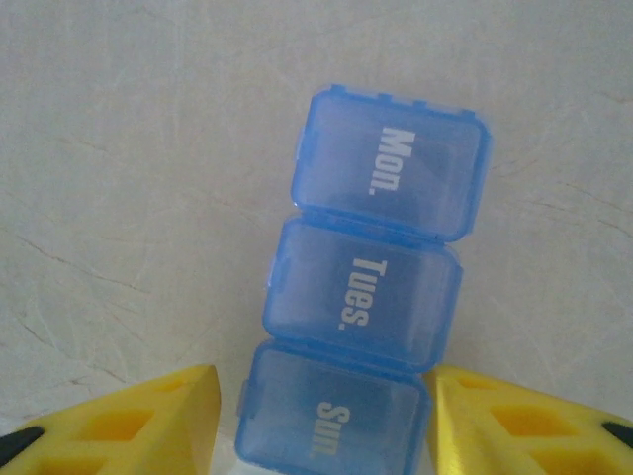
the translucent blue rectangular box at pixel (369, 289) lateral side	right
